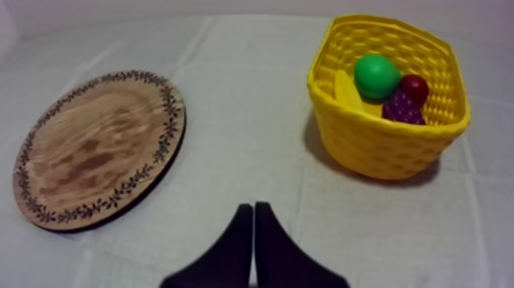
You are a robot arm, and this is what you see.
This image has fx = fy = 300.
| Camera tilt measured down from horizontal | 50° |
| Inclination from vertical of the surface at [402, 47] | 10° |
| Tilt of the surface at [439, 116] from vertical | 18° |
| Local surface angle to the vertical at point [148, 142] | 82° |
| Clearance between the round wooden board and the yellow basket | 16.4 centimeters |
